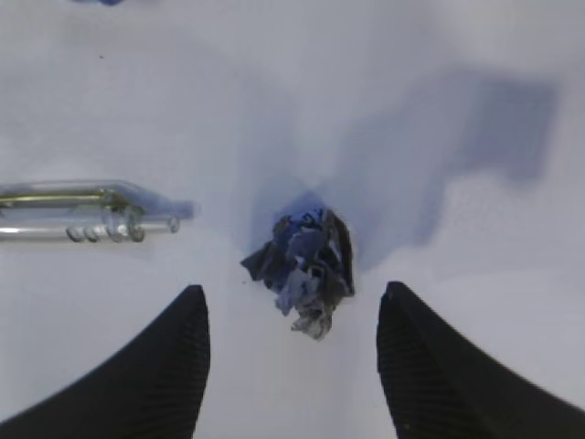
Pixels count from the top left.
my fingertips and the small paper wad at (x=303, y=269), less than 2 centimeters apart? Yep.
